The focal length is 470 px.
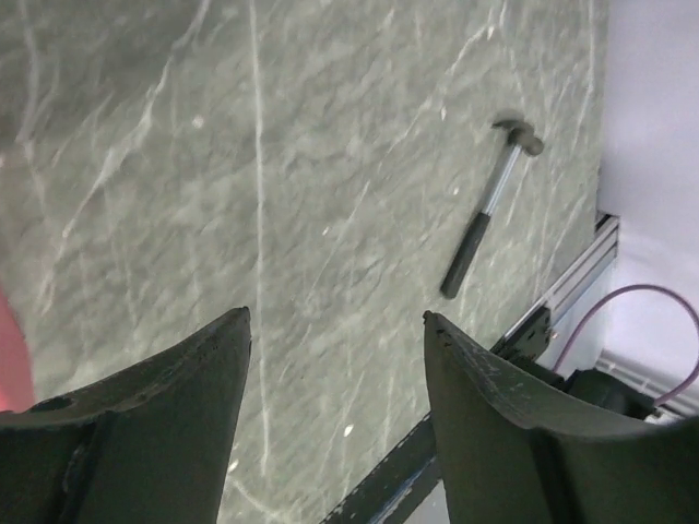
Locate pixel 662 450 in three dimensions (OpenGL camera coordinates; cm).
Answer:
(2.6, -1.6, -3.9)

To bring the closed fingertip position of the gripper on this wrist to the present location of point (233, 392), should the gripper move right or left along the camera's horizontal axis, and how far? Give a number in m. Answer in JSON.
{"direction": "left", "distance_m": 0.027}

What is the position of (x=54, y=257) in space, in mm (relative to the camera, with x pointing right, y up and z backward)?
(-132, 2, -211)

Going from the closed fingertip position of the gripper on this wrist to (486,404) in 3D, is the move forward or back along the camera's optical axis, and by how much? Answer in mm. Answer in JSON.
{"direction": "back", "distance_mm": 72}

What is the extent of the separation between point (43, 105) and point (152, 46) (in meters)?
0.052

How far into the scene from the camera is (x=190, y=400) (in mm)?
93

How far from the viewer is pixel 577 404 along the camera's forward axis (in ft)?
0.261

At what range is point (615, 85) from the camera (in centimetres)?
53.3

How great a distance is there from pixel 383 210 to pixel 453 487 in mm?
252

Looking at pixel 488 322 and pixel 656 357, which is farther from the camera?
pixel 656 357

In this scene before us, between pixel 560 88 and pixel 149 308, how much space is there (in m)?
0.413

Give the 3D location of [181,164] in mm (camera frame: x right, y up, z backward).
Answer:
(-83, 48, -235)

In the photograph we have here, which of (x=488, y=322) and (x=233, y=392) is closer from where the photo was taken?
(x=233, y=392)

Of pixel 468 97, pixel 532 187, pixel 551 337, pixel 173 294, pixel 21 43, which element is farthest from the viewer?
pixel 551 337

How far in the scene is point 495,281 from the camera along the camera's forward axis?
480 millimetres

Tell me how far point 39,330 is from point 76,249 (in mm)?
41

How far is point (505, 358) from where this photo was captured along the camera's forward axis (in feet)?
1.739

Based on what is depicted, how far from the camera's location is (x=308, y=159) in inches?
11.16

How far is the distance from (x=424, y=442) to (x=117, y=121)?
0.411m

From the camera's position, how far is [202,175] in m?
0.244

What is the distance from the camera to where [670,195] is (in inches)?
22.59

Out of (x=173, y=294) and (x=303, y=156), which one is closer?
(x=173, y=294)

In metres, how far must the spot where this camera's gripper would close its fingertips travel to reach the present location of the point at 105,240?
0.136

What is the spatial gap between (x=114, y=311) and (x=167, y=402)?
17.6cm

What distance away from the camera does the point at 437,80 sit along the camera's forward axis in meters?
0.333

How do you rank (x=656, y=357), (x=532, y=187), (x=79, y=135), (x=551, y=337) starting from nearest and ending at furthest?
(x=79, y=135), (x=532, y=187), (x=551, y=337), (x=656, y=357)

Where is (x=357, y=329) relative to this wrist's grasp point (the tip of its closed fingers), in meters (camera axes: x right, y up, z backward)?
(0.010, -0.033, -0.213)
